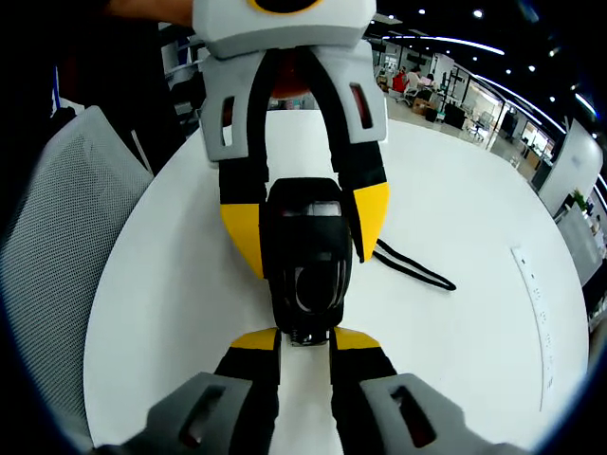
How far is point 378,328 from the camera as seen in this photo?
0.444 ft

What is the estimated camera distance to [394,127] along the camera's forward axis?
0.41m

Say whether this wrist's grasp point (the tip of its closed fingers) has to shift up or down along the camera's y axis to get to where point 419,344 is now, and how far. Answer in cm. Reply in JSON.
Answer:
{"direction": "down", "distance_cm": 2.7}

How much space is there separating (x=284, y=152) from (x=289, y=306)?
0.25 meters

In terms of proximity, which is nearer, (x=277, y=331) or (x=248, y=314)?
(x=277, y=331)

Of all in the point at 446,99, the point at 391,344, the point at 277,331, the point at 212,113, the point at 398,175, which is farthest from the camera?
the point at 446,99

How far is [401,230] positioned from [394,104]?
4.73 metres

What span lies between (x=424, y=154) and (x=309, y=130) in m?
0.24

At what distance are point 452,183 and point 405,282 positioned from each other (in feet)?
0.80

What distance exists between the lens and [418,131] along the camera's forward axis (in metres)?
0.43

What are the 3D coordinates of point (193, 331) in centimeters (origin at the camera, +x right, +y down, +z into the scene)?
(-8.8, 7.6, 12.5)

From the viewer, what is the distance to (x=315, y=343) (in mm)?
120

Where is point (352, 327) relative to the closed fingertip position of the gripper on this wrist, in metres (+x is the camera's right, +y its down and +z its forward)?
(0.030, 0.008, 0.011)

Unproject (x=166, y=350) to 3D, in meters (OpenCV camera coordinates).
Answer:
(-0.112, 0.093, 0.111)

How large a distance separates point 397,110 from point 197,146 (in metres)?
4.19

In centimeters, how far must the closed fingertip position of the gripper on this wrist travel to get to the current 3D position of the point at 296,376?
4.0

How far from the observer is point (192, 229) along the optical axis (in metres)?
0.19

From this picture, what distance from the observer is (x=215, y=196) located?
0.22 metres

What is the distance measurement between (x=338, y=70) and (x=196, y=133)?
419mm

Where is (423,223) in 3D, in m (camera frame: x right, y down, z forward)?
(0.137, -0.013, 0.207)

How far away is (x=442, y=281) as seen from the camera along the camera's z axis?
15.7cm

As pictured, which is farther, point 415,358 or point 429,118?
point 429,118

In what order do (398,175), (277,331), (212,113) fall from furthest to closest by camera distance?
(398,175), (277,331), (212,113)

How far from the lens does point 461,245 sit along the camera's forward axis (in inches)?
7.44

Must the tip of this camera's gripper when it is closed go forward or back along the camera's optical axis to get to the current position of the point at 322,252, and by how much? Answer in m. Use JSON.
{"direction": "back", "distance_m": 0.031}

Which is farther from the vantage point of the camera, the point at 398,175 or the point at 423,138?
the point at 423,138

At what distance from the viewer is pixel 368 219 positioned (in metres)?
0.11
